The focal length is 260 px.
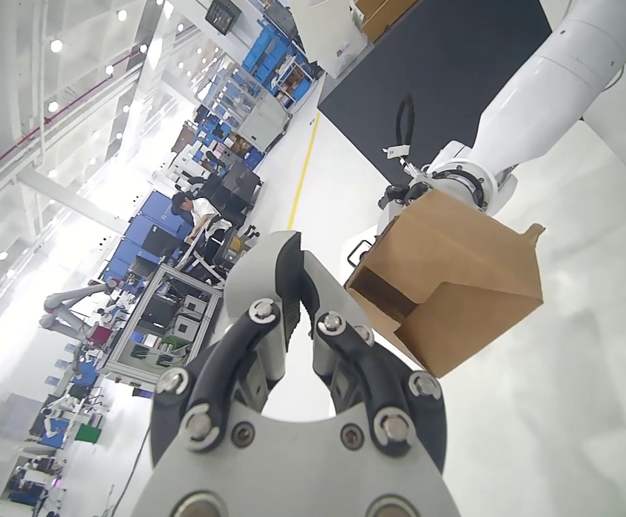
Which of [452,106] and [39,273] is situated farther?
[39,273]

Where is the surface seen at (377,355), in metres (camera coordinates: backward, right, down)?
(-0.080, 0.020, 0.030)

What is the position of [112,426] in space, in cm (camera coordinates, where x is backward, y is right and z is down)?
(-462.9, -393.8, 331.5)

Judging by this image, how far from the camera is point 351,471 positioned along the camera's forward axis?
0.057m

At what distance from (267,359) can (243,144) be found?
288.87 inches

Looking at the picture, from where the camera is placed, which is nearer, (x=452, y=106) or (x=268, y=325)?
(x=268, y=325)

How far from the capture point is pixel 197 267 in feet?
10.691

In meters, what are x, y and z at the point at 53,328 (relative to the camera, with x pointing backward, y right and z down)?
(-2.616, -2.950, 0.804)

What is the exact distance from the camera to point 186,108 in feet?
21.754

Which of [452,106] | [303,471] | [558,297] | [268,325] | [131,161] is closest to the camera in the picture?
[303,471]

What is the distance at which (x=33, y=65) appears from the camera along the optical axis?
4.485 metres

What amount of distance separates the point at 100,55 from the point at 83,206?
3852 millimetres

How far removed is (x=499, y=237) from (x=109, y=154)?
9.139m

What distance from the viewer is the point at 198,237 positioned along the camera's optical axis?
298.8 cm

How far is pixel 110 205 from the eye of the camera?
6.320 meters

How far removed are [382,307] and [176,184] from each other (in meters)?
4.722

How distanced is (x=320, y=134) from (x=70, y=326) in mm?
3990

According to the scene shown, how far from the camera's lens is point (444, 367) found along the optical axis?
163 millimetres

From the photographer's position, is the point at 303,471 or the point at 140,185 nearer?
the point at 303,471

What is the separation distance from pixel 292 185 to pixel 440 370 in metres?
3.532

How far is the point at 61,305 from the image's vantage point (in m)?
2.491

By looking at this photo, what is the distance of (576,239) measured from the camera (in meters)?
0.378

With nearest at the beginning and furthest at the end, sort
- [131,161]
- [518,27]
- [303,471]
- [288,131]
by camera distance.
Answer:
[303,471], [518,27], [288,131], [131,161]
